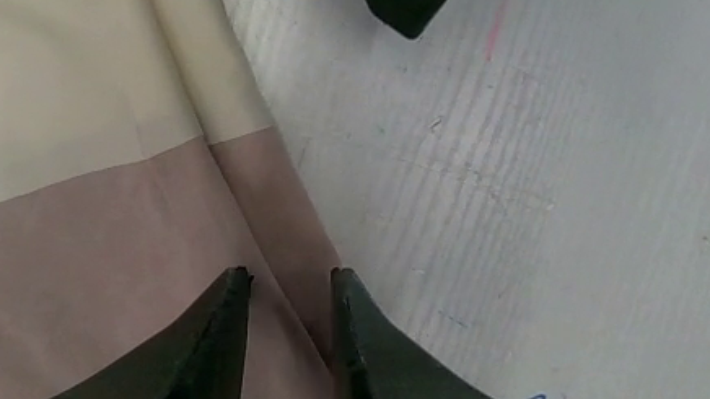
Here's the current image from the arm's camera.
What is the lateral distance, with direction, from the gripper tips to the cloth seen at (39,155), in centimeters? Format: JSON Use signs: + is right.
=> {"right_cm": -6.7}
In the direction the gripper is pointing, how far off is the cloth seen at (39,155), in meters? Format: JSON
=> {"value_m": 0.035}
